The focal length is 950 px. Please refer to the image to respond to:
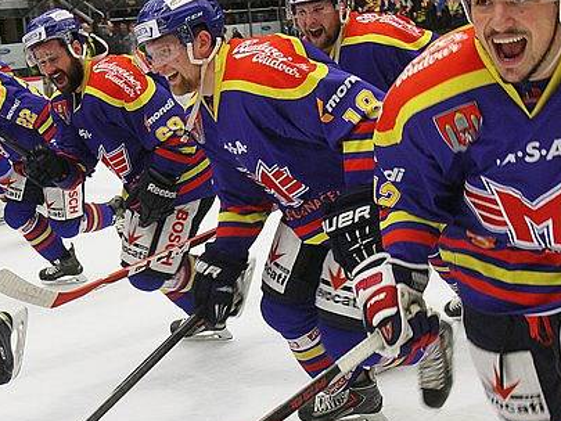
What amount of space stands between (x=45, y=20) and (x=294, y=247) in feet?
5.63

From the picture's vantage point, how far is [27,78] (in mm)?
9661

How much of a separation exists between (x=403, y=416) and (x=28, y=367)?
1.51 meters

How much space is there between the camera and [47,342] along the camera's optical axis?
378 cm

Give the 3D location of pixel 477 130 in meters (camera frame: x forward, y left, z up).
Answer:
(1.55, -0.32, 0.13)

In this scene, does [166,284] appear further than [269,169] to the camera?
Yes

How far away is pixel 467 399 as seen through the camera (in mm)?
2785

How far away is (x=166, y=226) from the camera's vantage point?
3.53 metres

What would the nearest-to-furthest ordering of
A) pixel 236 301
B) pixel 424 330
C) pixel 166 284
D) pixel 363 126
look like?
pixel 424 330, pixel 363 126, pixel 236 301, pixel 166 284

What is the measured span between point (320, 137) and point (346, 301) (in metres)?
0.45

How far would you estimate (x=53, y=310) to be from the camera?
425 centimetres

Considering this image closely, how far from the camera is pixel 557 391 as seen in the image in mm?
1730

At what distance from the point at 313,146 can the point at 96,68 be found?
148 cm

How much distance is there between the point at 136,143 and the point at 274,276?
1.21 m

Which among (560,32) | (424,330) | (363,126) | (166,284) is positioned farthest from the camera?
(166,284)

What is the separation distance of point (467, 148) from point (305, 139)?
0.76 m

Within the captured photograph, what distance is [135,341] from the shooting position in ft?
12.2

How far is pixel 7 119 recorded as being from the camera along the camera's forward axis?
4653mm

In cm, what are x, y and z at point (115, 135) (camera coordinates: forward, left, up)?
(354, 62, 29)

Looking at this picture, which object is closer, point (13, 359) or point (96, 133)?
point (13, 359)

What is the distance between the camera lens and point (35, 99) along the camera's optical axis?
15.3ft

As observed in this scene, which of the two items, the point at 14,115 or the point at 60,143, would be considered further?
the point at 14,115

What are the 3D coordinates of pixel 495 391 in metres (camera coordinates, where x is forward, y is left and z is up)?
(1.78, -0.40, -0.33)
